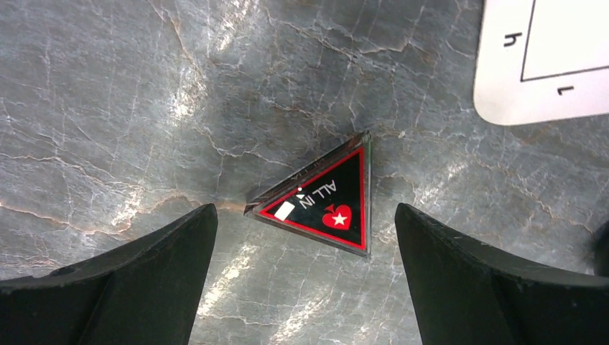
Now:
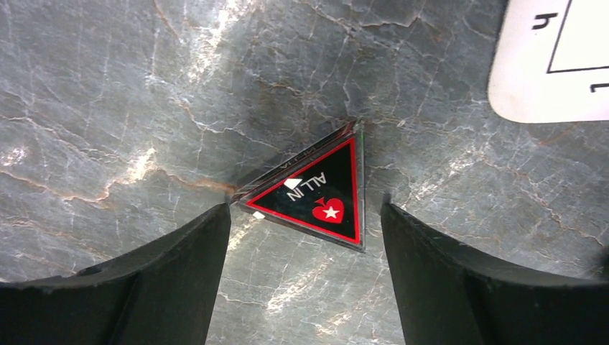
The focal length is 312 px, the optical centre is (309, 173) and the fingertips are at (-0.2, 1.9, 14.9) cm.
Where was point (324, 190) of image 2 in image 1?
[335, 197]
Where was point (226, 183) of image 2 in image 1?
[244, 204]
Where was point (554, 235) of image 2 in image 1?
[546, 226]
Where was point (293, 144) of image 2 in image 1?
[306, 161]
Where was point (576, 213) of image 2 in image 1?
[563, 203]
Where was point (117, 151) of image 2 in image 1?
[141, 182]
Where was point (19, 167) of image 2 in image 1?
[43, 206]
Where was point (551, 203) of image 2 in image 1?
[540, 196]
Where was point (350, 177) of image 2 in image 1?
[358, 184]
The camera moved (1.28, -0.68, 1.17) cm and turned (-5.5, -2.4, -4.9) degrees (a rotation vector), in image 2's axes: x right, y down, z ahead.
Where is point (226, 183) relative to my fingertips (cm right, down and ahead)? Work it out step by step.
Same point in image 1: (244, 204)
Lens distortion: small
Without the rotation = (244, 204) rotated by (5.5, 2.4, 4.9) degrees = (257, 169)
Shift in x = 257 - 226 = 31 px
Pixels from centre = 257 - 309 = -52 px
Depth = (focal length × move right - pixels from centre × move ahead) / shift = (312 × 1.28 - (-52) × 1.17) / 31 = (399.36 - (-60.84)) / 31 = 460.2 / 31 = 14.8 cm
Right of the camera = (x - centre x) × depth / focal length = (226 - 309) × 14.8 / 312 = -3.9 cm
Down from the camera = (y - centre y) × depth / focal length = (183 - 173) × 14.8 / 312 = 0.5 cm
From the fingertips = (right, down, depth) - fingertips = (-3.9, 0.5, 14.8) - (-0.2, 1.9, 14.9) = (-3.7, -1.4, -0.1) cm
Between the fingers? maybe
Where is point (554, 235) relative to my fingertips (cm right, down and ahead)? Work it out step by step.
Same point in image 1: (546, 226)
Lens distortion: small
Without the rotation = (546, 226) rotated by (5.5, 2.4, 4.9) degrees = (559, 218)
Shift in y = 218 - 235 = -17 px
Pixels from centre = 218 - 173 = 45 px
Depth = (focal length × move down - pixels from centre × move ahead) / shift = (312 × (-0.68) - 45 × 1.17) / (-17) = (-212.16 - 52.65) / (-17) = -264.81 / (-17) = 15.6 cm
Right of the camera ≈ 12.4 cm
Down from the camera ≈ 3.1 cm
From the fingertips = (right, down, depth) - fingertips = (12.4, 3.1, 15.6) - (-0.2, 1.9, 14.9) = (12.6, 1.2, 0.7) cm
Between the fingers? no
